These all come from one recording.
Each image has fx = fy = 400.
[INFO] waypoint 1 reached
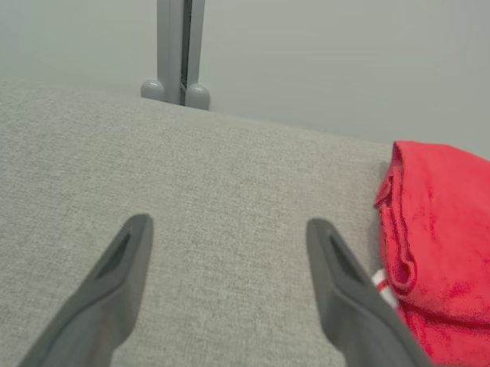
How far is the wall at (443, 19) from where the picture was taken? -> Relative to the camera, the wall at (443, 19) sits at a depth of 19.8 in.
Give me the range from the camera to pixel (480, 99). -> The estimated depth of pixel (480, 99) from the camera is 21.8 in.
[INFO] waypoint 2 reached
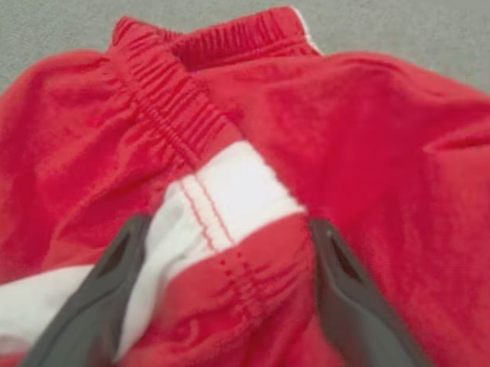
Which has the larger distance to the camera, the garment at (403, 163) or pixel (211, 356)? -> Of the garment at (403, 163) and pixel (211, 356), the more remote from the camera is the garment at (403, 163).
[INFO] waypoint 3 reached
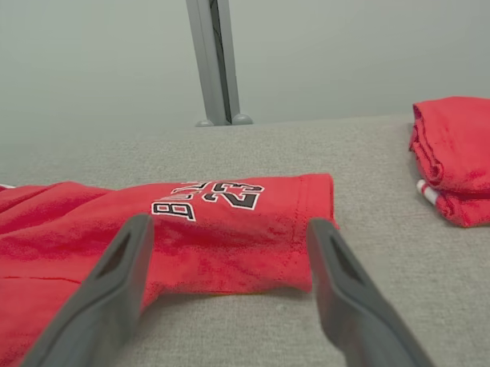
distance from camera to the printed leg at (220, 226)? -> From the lens, the printed leg at (220, 226) is about 8.2 in away.
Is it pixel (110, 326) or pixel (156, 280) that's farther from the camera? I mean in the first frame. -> Comparing pixel (156, 280) and pixel (110, 326), the more distant object is pixel (156, 280).
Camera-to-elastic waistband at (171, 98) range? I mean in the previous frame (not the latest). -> In camera coordinates, the elastic waistband at (171, 98) has a depth of 5.3 in.
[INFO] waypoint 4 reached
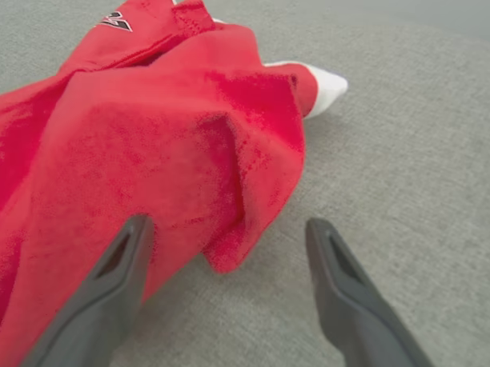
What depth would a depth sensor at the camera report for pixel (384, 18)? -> Pixel (384, 18) is at a depth of 11.8 in.
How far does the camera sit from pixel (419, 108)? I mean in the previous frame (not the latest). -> Measured from the camera, pixel (419, 108) is 14.1 in away.
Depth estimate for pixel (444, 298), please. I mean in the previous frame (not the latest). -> The photo places pixel (444, 298) at a depth of 8.1 in.
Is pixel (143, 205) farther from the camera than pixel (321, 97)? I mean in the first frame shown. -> No
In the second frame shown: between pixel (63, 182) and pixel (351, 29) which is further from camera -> Of pixel (63, 182) and pixel (351, 29), the camera is farther from pixel (351, 29).
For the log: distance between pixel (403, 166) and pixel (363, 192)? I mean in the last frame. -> A straight line from pixel (403, 166) to pixel (363, 192) would be 1.0 in long.
